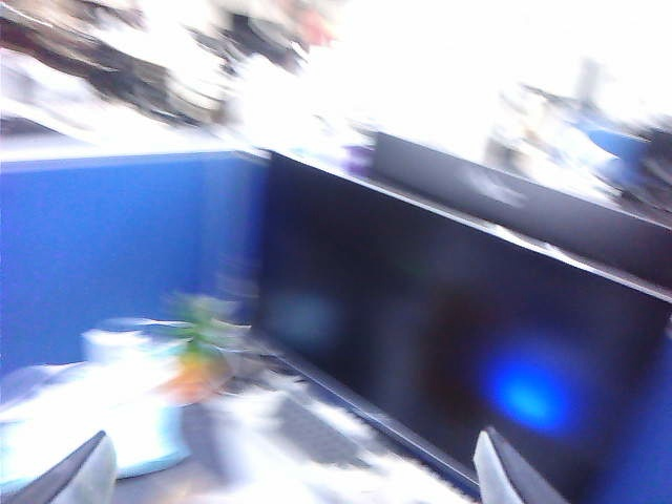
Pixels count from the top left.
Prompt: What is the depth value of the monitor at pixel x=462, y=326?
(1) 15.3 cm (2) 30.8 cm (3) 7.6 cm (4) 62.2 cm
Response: 4

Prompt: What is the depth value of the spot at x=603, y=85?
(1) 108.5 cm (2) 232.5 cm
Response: 2

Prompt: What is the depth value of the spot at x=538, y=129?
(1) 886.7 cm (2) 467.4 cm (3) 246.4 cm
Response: 3

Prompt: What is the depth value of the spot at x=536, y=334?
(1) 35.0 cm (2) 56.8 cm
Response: 2

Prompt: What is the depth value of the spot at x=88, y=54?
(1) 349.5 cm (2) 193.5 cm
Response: 2

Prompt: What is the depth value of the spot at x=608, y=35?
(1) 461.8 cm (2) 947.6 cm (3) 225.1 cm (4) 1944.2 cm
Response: 3

